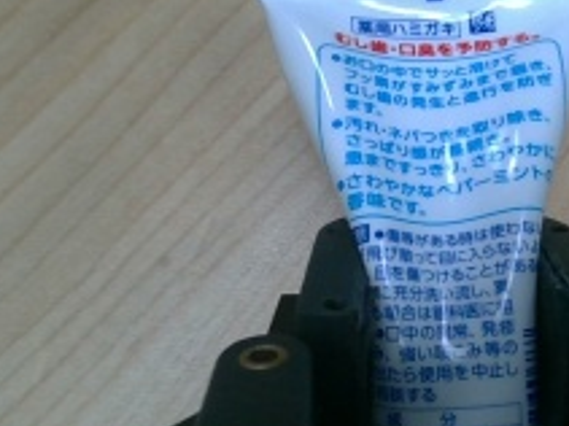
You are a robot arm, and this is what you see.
| pixel (103, 279) depth estimate | 133 millimetres |
| pixel (562, 297) z-depth | 74 millimetres |
| estimated 3D distance, pixel (529, 57) to pixel (12, 276) | 114 millimetres |
| point-to-point distance pixel (95, 351)–pixel (103, 279) | 15 millimetres |
| pixel (12, 276) camera depth | 137 millimetres |
| estimated depth of pixel (95, 351) | 131 millimetres |
| pixel (529, 57) camera depth | 86 millimetres |
